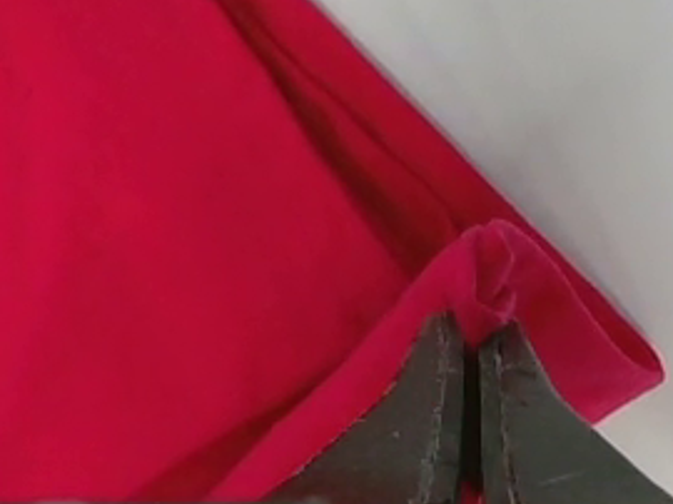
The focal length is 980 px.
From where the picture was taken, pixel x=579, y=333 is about 186 millimetres away.
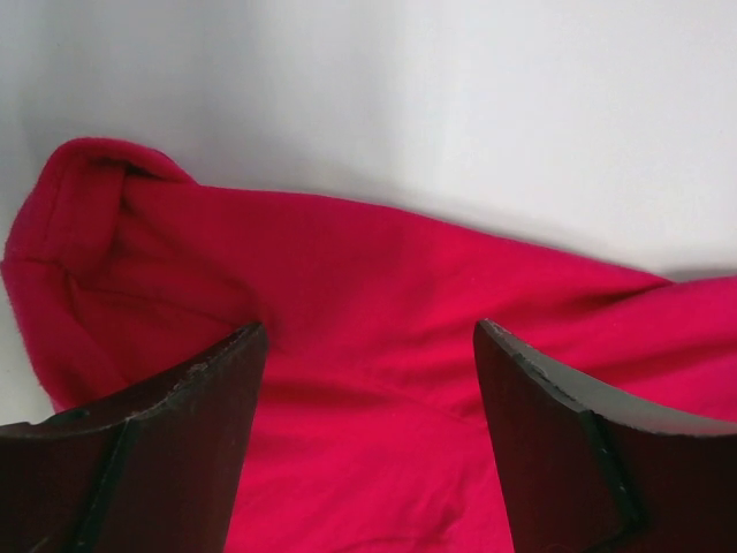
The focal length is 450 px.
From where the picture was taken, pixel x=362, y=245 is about 160 millimetres away.
